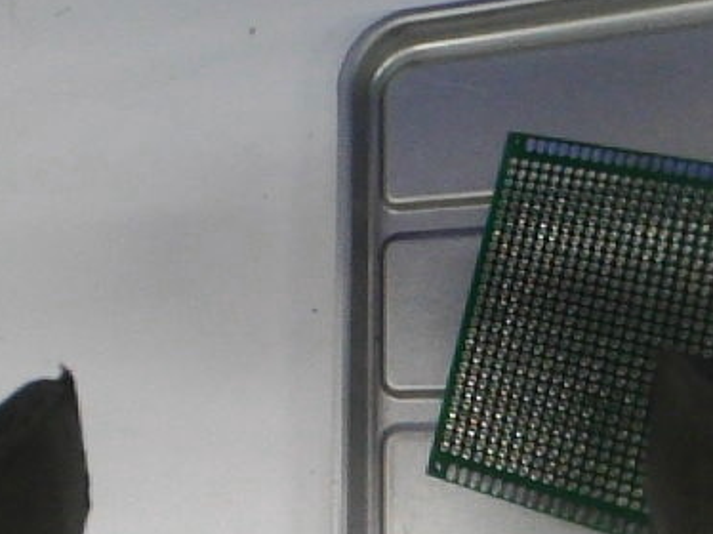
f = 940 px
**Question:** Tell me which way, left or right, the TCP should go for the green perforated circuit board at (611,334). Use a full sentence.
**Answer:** In the photo, the green perforated circuit board at (611,334) is found to the right of the gripper.

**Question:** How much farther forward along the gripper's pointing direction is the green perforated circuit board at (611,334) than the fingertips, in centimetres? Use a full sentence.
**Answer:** The approach-axis offset between the TCP and the green perforated circuit board at (611,334) is 8.1 cm.

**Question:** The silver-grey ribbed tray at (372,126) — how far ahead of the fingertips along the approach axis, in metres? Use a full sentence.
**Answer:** In the pointing direction, the distance still to close between the jaws and the silver-grey ribbed tray at (372,126) is 0.128 m.

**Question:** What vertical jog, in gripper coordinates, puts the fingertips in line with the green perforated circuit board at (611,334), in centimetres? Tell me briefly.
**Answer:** The gripper should go 3.2 cm down.

